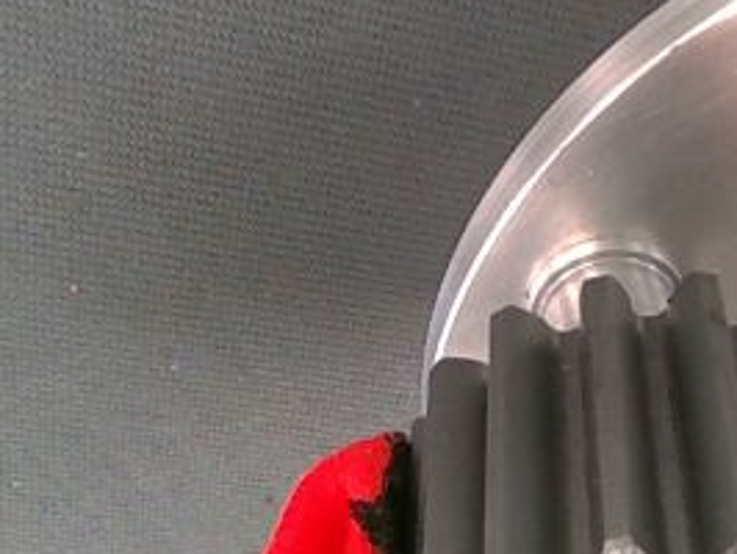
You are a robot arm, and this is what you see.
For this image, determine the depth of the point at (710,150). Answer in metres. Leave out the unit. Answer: 0.100
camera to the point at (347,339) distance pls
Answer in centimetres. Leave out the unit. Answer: 12.3
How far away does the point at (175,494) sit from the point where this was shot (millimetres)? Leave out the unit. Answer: 138
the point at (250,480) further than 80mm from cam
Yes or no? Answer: Yes.
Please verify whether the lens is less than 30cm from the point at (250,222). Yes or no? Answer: Yes.
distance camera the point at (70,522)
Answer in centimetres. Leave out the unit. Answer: 14.1
